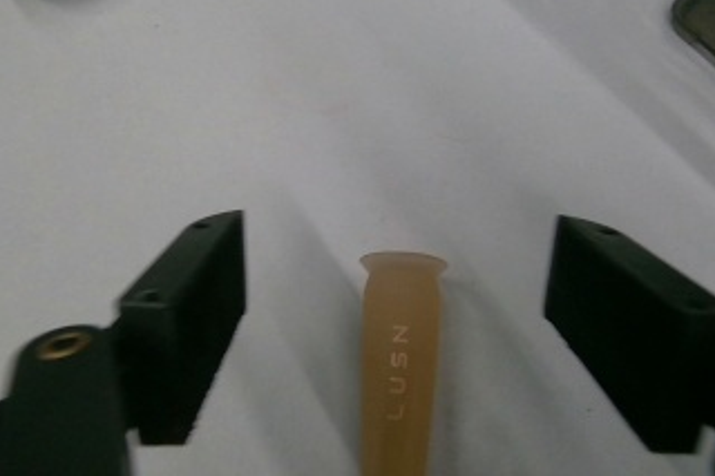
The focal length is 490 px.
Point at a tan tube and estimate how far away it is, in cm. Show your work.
Location: (403, 289)
Edge pixels: (363, 364), (436, 364)
Size in the image = 436 - 363 = 73 px
True size ~ 1.6 cm
Depth = focal length * true size / size in the image = 490 * 1.6 / 73 = 10.7 cm
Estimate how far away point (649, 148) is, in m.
0.135
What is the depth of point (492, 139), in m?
0.140
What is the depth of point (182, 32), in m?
0.163
